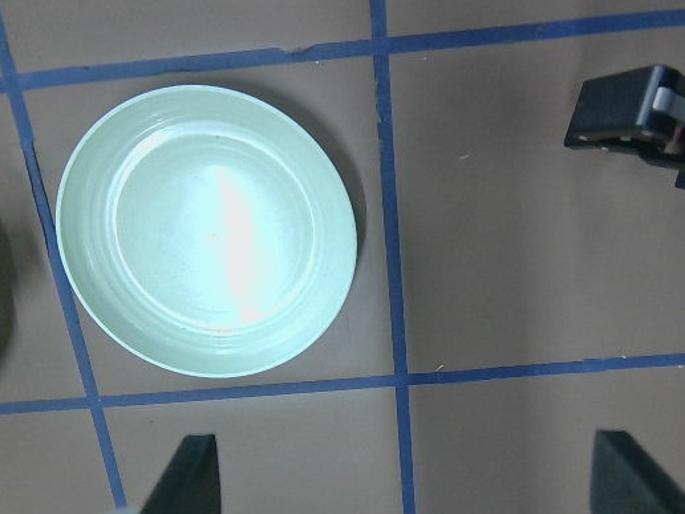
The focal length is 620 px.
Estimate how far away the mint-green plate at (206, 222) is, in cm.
39.6
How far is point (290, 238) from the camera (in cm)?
42.5
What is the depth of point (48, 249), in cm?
43.7
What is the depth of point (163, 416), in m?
0.486
